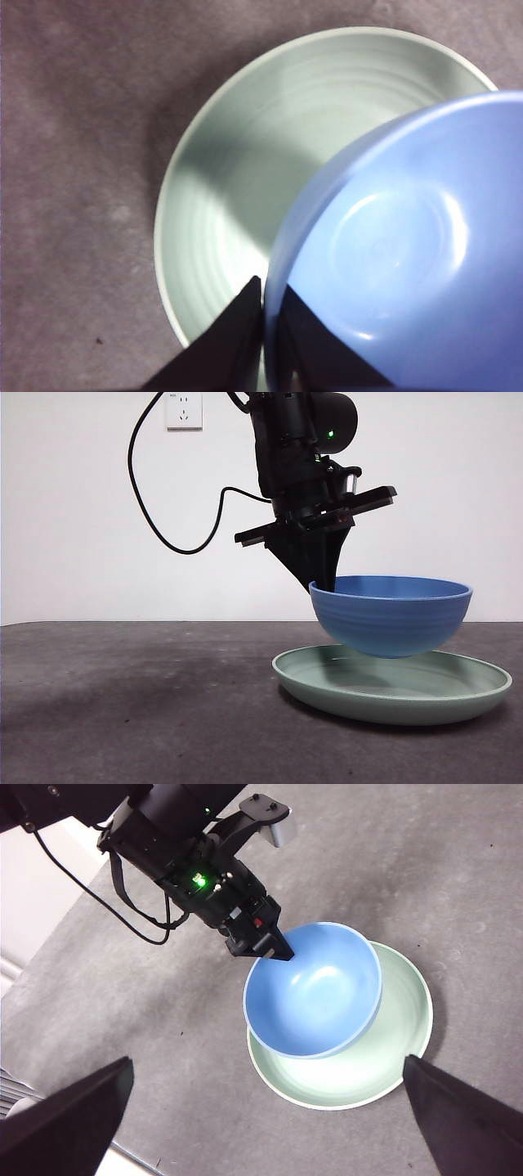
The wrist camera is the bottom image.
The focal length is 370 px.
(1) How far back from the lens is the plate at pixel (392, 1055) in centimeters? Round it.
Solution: ~37 centimeters
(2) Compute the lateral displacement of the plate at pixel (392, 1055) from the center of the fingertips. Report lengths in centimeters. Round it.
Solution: 12 centimeters right
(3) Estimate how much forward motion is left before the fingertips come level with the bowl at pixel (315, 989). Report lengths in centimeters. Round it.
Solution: ~26 centimeters
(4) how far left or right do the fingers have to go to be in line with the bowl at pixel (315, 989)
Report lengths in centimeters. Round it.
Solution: 5 centimeters right
